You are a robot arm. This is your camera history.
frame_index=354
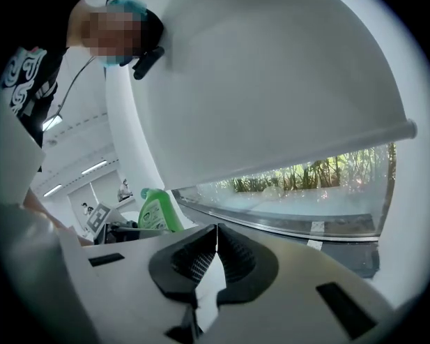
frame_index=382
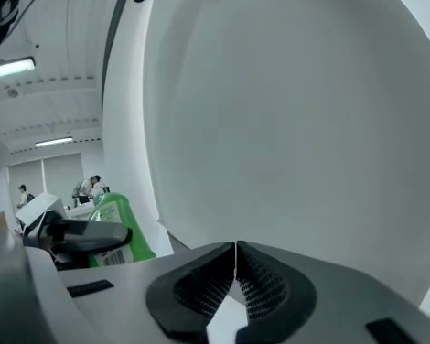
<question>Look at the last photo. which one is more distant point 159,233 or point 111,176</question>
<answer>Point 159,233</answer>
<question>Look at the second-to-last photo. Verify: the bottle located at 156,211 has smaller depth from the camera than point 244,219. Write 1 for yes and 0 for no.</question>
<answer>1</answer>
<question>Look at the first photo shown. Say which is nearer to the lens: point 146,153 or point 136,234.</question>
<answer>Point 136,234</answer>
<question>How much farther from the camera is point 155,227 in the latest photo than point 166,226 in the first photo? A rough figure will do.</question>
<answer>47 cm</answer>
